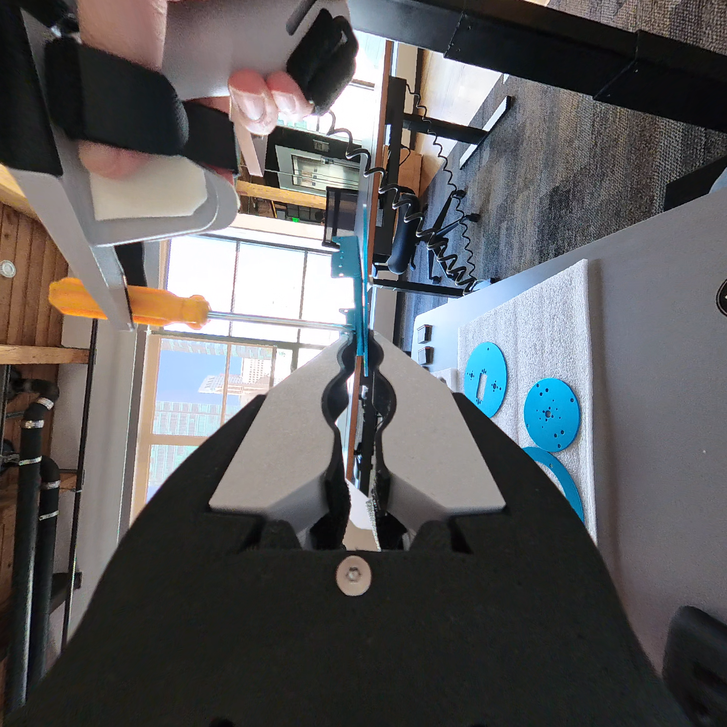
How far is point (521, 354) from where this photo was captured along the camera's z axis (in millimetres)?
395

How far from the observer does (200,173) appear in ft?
0.37

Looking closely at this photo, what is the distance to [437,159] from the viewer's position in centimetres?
284.6

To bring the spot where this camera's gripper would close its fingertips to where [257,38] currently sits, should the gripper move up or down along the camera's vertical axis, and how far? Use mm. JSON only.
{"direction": "up", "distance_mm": 101}

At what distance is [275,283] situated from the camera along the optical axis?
12.213ft

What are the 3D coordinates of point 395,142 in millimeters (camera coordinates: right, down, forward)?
(169, -1157, 1595)

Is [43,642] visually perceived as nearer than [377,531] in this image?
No

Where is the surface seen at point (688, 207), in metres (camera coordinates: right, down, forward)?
(0.242, -0.116, 0.227)

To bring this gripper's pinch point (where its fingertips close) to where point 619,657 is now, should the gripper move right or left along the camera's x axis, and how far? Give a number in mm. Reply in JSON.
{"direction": "right", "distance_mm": 38}

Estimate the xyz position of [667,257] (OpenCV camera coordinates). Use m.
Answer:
(0.237, -0.083, 0.238)

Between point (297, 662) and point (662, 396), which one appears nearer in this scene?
point (297, 662)

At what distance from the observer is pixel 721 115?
1.868 feet

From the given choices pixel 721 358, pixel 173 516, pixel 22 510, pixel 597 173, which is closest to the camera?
pixel 173 516

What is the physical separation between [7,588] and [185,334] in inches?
106.45

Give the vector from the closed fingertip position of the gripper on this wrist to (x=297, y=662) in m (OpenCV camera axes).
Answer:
(-0.008, 0.055, -0.111)

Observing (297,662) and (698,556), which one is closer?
(297,662)

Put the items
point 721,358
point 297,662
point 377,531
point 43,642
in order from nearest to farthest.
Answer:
point 297,662, point 721,358, point 377,531, point 43,642

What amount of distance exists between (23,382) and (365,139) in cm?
327.8

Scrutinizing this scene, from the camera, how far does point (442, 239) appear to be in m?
2.26

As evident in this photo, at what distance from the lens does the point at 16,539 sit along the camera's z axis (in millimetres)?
2326

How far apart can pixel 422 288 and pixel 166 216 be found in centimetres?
188.8

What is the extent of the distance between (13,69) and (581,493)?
421 millimetres

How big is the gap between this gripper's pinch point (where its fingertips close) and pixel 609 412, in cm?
25.8

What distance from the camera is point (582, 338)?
12.00 inches

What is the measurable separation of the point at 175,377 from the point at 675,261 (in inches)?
160.07

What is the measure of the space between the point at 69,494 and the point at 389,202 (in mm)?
3939

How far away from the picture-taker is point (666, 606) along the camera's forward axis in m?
0.22
